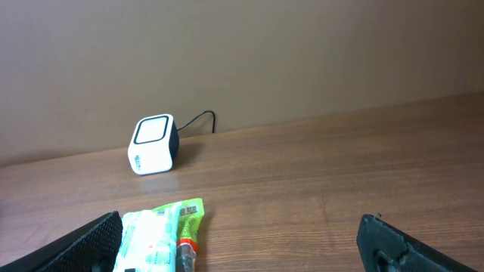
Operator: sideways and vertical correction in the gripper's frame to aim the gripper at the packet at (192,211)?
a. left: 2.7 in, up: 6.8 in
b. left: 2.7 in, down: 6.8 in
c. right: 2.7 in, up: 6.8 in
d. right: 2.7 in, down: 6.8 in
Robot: b. left: 2.7 in, down: 6.8 in
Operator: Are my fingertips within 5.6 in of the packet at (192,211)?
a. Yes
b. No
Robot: b. No
